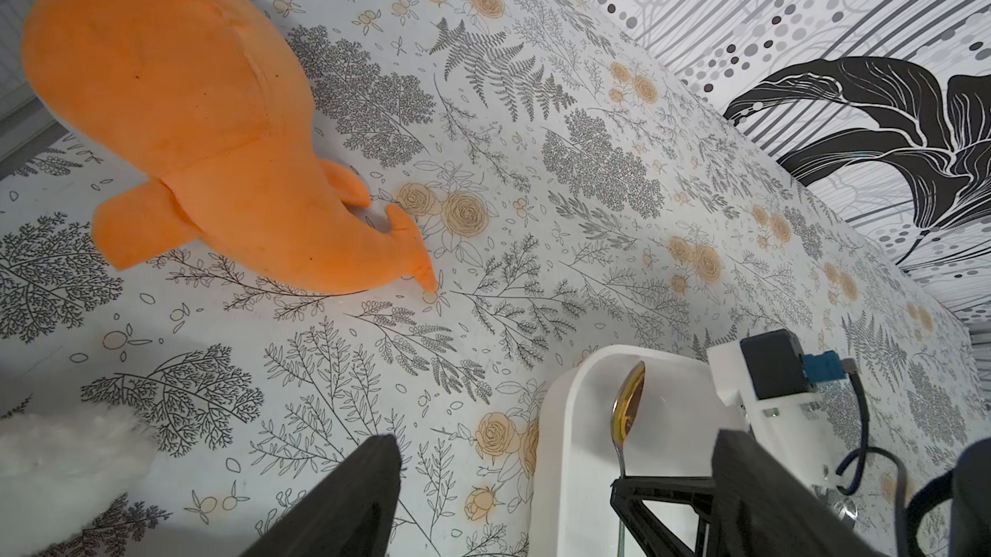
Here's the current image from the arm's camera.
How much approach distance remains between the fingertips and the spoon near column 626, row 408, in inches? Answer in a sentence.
The spoon near column 626, row 408 lies ahead of the gripper tips, along the gripper axis, by 4.9 in.
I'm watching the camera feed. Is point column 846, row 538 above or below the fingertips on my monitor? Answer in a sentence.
In the photo, point column 846, row 538 is below the fingertips.
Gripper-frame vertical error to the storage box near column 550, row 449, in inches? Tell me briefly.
Shift 5.9 in down.
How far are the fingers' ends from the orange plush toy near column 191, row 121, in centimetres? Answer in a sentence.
Measured at the fingertips, my distance to the orange plush toy near column 191, row 121 is 22.2 cm.
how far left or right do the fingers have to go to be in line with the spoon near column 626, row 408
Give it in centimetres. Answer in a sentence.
The lateral move that lines the hand up with the spoon near column 626, row 408 is 5.3 cm to the right.
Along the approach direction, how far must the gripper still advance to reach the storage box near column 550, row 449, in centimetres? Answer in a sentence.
In the pointing direction, the distance still to close between the jaws and the storage box near column 550, row 449 is 10.5 cm.
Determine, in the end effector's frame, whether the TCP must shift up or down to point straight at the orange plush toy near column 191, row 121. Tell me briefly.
Shift up.
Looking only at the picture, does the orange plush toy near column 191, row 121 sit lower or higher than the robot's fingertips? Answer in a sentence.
In the picture, the orange plush toy near column 191, row 121 appears higher than the robot's fingertips.
